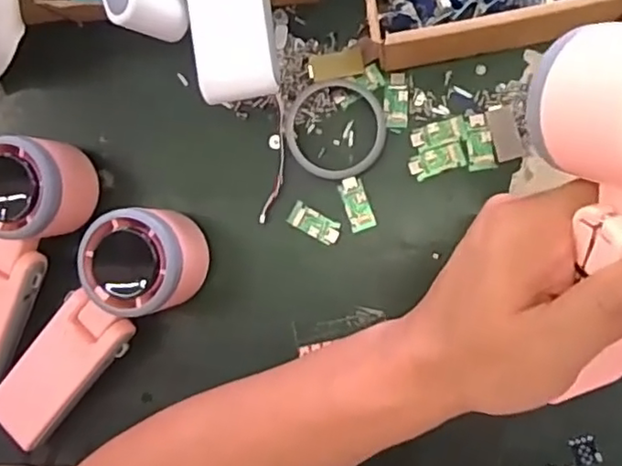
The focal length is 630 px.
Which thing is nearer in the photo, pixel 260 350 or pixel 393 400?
pixel 393 400

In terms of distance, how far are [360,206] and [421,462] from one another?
152 mm

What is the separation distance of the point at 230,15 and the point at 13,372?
0.247 metres

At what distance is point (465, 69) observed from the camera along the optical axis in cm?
36.6

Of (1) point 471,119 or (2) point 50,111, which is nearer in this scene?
(1) point 471,119

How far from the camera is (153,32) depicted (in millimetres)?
323

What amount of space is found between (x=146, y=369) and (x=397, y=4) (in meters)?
0.265

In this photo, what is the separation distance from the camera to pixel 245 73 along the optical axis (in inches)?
12.75

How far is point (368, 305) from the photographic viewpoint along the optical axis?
37.1 cm

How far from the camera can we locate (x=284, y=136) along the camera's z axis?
377mm

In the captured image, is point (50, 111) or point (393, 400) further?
point (50, 111)

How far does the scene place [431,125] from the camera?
36.8cm

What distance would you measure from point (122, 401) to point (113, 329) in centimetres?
5.6

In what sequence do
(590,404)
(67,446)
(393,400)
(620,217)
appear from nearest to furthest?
(620,217), (393,400), (590,404), (67,446)

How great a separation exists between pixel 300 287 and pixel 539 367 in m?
0.161

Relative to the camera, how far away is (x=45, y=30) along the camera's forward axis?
0.409m

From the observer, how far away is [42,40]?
41.2 centimetres

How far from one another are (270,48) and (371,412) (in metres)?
0.186

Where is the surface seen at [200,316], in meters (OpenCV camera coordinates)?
(-0.068, 0.052, 0.388)

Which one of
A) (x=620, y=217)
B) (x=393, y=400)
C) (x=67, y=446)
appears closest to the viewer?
(x=620, y=217)

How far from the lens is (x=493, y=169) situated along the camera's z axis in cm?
36.3

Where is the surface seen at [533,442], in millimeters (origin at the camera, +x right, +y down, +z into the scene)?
(124, 117, 352)

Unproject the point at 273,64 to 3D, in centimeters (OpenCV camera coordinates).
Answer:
(-2.0, -8.7, 32.1)
